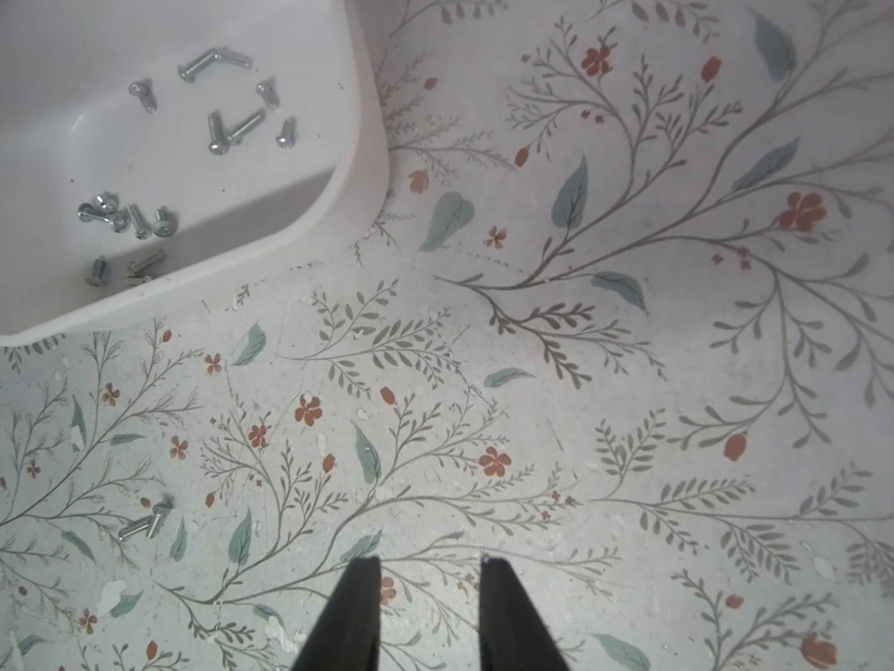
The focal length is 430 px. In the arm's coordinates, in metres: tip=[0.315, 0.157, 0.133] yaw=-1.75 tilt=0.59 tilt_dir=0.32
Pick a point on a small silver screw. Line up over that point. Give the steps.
Small silver screw: at (266, 89)
Going straight down, the gripper lands at: (505, 460)
Offset right in the picture: about -0.131 m
Offset up in the picture: about 0.188 m
Picture right, in the arm's axes = (cos(yaw), sin(yaw)) = (cos(-1.75), sin(-1.75)) = (-0.178, -0.984)
Picture up, in the arm's axes = (-sin(yaw), cos(yaw)) = (0.984, -0.178)
Move = offset right * picture right + offset up * picture up = -0.131 * (-0.178, -0.984) + 0.188 * (0.984, -0.178) = (0.208, 0.095) m
Target = tip + move = (0.315, 0.157) + (0.208, 0.095) = (0.523, 0.252) m
Length of the move = sqrt(0.208^2 + 0.095^2) = 0.229 m
Lined up to begin with (within 0.02 m)? 0.229 >= 0.02, so no
